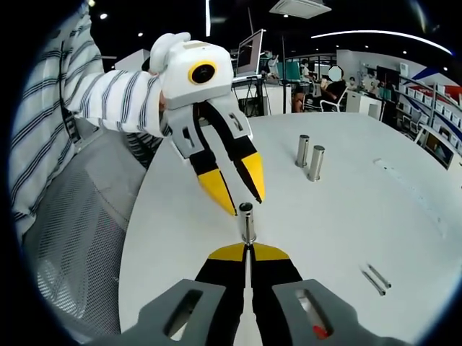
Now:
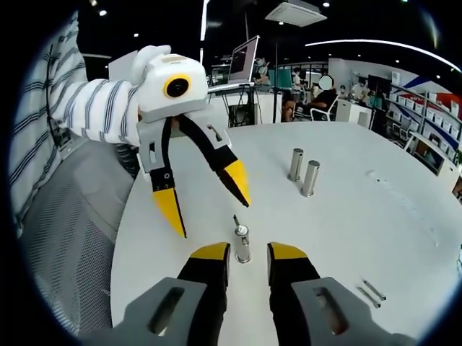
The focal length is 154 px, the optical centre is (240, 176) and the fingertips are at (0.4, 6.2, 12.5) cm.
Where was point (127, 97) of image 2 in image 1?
[146, 87]
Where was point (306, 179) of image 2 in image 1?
[312, 164]
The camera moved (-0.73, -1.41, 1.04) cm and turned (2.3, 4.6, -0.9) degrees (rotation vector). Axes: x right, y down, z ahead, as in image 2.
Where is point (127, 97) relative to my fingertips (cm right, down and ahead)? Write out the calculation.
In image 1: (146, 87)
Lens distortion: too large to triangulate
Depth ≈ 16.0 cm
Right of the camera ≈ -17.1 cm
Down from the camera ≈ -11.9 cm
Offset = (right, down, depth) − fingertips = (-17.1, -11.9, 16.0) − (0.4, 6.2, 12.5) = (-17.5, -18.1, 3.5) cm
Is that point where the fingertips would close? no
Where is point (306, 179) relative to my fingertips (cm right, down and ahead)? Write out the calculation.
In image 1: (312, 164)
Lens distortion: small
With the camera's turn undone = (312, 164) rotated by (-2.3, -4.6, 0.9) degrees = (297, 171)
Parallax in x = 297 − 306 = -9 px, too small to triangulate
Depth ≈ 24.9 cm
Right of the camera ≈ 11.3 cm
Down from the camera ≈ 0.6 cm
Offset = (right, down, depth) − fingertips = (11.3, 0.6, 24.9) − (0.4, 6.2, 12.5) = (10.9, -5.6, 12.4) cm
Is that point where the fingertips would close? no
